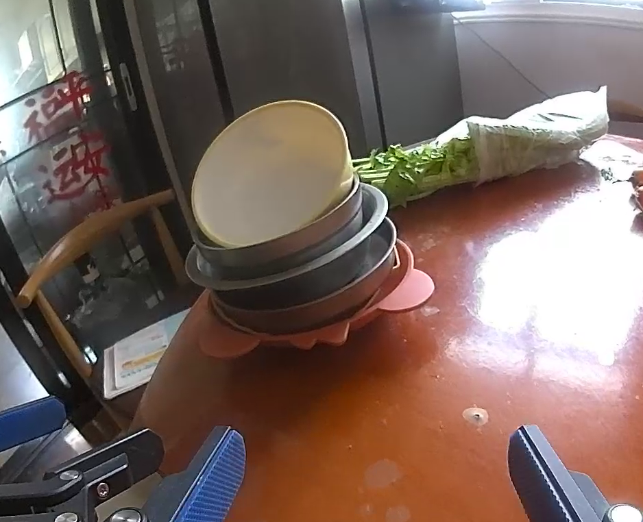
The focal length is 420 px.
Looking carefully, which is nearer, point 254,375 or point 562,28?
point 254,375

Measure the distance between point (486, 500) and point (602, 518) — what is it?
113mm

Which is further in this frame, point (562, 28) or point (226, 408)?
point (562, 28)

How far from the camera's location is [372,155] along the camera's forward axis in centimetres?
46.0

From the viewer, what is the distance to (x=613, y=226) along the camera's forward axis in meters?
0.342

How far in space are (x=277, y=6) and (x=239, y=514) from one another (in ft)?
3.556

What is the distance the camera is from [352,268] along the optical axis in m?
0.250

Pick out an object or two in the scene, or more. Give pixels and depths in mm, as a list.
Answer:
- plastic bag (497, 144): 435 mm

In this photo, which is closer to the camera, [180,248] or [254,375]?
[254,375]

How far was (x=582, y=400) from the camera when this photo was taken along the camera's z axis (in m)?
0.189

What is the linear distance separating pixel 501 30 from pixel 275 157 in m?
1.325

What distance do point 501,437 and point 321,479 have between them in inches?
3.71

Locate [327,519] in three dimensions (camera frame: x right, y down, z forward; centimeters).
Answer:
(0.0, 11.8, 16.9)

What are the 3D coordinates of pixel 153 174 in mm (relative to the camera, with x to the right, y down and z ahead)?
(-684, -364, 1607)

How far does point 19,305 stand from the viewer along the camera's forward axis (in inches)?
28.42

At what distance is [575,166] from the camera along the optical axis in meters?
0.499

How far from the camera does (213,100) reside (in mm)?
1257

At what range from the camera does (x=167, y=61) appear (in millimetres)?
1353
